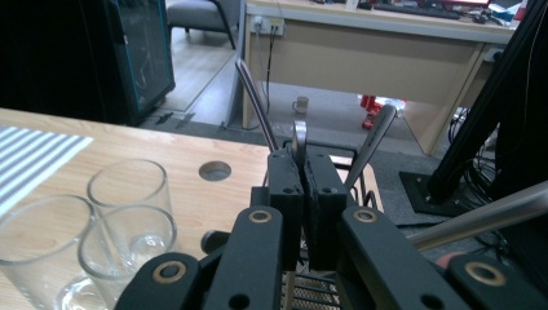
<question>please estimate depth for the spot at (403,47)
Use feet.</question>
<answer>4.6 feet.</answer>
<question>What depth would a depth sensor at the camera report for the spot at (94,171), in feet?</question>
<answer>1.3 feet.</answer>
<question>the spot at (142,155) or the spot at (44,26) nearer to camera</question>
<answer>The spot at (142,155).</answer>
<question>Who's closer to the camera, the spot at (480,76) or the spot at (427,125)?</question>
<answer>The spot at (480,76).</answer>
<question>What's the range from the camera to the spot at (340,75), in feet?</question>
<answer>5.0 feet.</answer>
